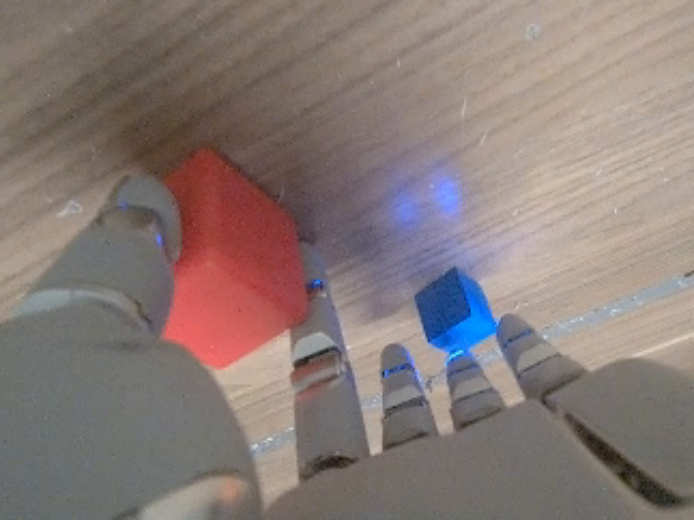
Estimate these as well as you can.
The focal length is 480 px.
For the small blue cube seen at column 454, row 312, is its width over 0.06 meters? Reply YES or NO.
NO.
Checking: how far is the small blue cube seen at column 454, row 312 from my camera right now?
Somewhere near 20.9 centimeters.
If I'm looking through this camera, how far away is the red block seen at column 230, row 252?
Maybe 12.5 centimeters.
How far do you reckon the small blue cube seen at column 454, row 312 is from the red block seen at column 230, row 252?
My estimate is 11.0 centimeters.
